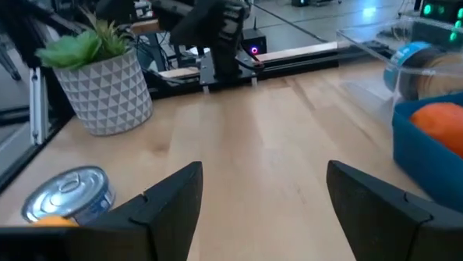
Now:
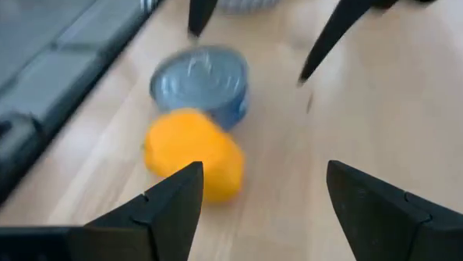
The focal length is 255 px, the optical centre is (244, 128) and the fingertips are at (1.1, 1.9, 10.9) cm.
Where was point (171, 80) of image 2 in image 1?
[42, 200]
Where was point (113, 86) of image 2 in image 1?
out of view
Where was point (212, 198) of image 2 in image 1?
out of view
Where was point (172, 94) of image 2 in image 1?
[41, 211]
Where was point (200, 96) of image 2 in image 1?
[67, 204]
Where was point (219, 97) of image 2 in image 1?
[81, 201]
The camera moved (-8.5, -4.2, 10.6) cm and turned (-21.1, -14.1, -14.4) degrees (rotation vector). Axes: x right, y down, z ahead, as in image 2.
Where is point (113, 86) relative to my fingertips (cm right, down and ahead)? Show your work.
Same point in image 1: out of view, so can't triangulate
Estimated depth ≈ 27.8 cm
Right of the camera = (x − centre x) × depth / focal length = (113 − 244) × 27.8 / 255 = -14.3 cm
Down from the camera = (y − centre y) × depth / focal length = (86 − 128) × 27.8 / 255 = -4.6 cm
Offset = (right, down, depth) − fingertips = (-14.3, -4.6, 27.8) − (1.1, 1.9, 10.9) = (-15.4, -6.5, 16.9) cm
Is that point where the fingertips would close? no
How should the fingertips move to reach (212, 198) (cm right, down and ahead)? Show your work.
Same point in image 1: out of view, so can't triangulate
Estimated depth ≈ 16.3 cm
Right of the camera = (x − centre x) × depth / focal length = (212 − 244) × 16.3 / 255 = -2.0 cm
Down from the camera = (y − centre y) × depth / focal length = (198 − 128) × 16.3 / 255 = 4.5 cm
Offset = (right, down, depth) − fingertips = (-2.0, 4.5, 16.3) − (1.1, 1.9, 10.9) = (-3.1, 2.6, 5.4) cm
Is that point where the fingertips would close? no
